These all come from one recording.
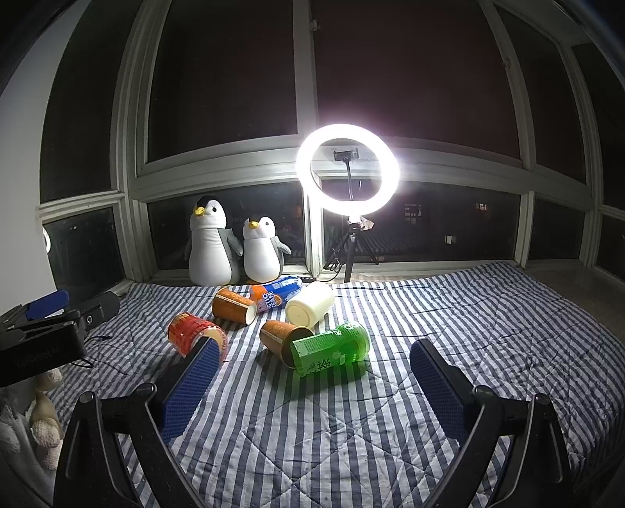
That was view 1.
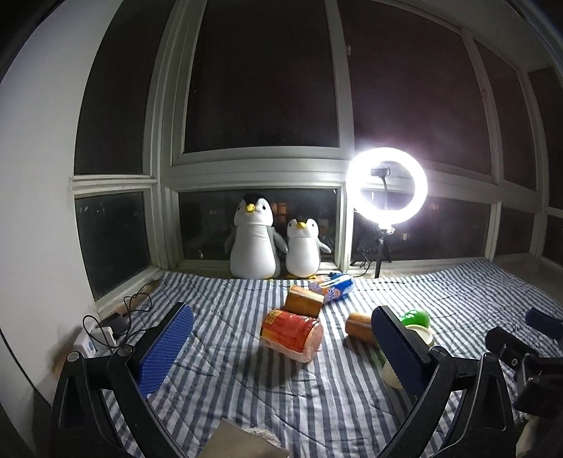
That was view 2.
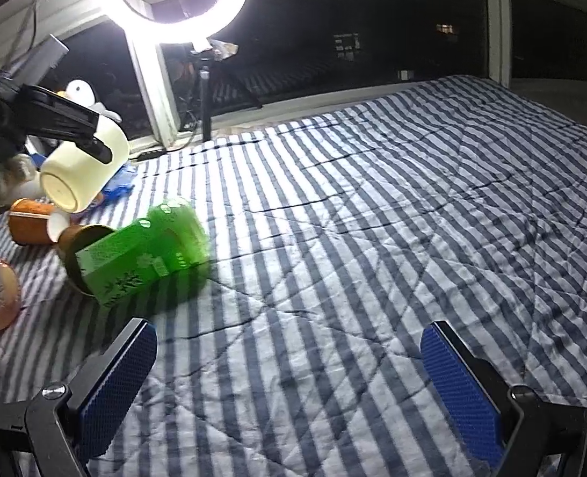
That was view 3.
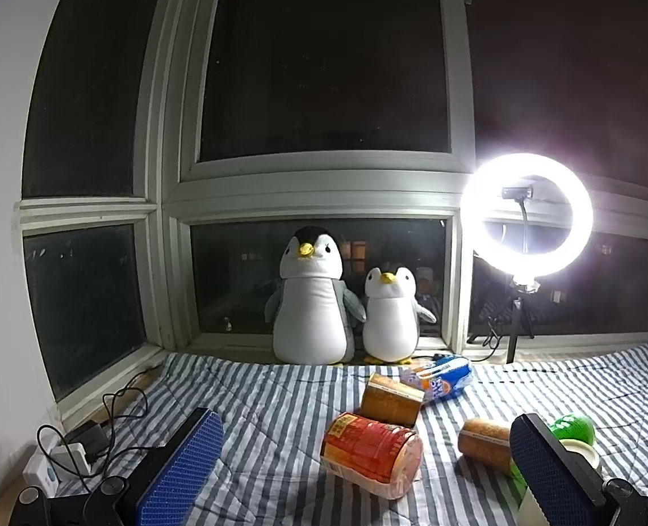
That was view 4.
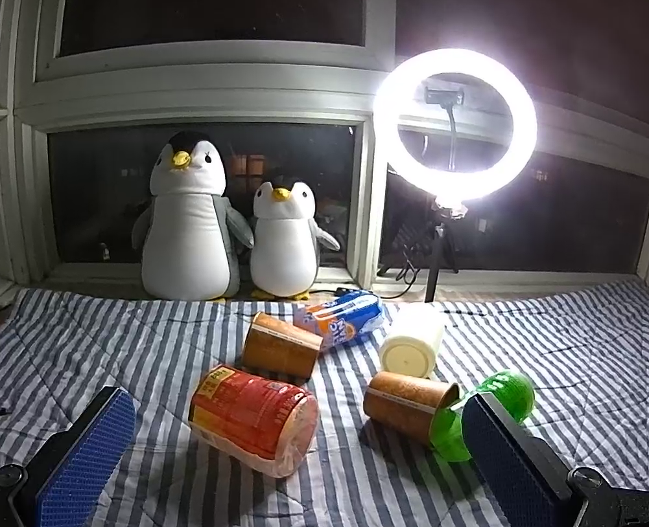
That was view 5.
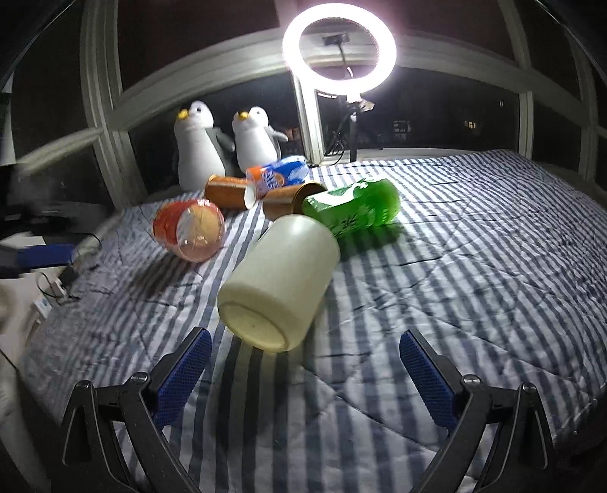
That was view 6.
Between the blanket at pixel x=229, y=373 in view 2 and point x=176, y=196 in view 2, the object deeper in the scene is point x=176, y=196 in view 2.
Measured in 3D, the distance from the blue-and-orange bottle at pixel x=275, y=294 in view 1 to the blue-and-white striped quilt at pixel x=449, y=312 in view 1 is 43.0 centimetres.
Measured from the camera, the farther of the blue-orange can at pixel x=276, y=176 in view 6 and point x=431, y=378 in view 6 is the blue-orange can at pixel x=276, y=176 in view 6.
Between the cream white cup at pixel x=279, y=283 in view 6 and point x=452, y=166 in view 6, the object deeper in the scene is point x=452, y=166 in view 6.
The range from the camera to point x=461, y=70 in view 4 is 70.3 centimetres.
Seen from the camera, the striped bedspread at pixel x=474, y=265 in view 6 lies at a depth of 22.1 centimetres.
